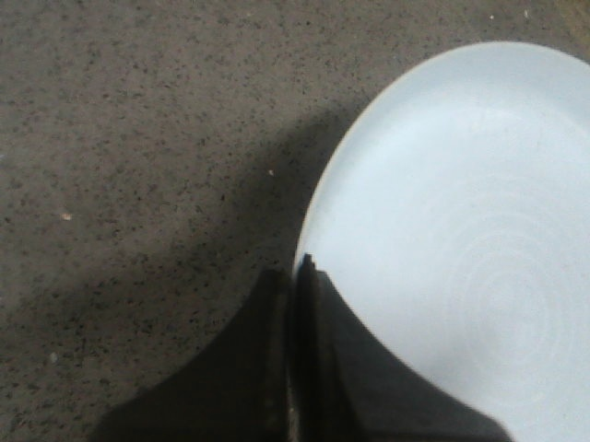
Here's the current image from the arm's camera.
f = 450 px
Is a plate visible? Yes.
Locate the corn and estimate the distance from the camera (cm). I can't spot any corn.
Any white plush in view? No.
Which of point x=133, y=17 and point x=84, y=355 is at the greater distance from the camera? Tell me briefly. Probably point x=133, y=17.
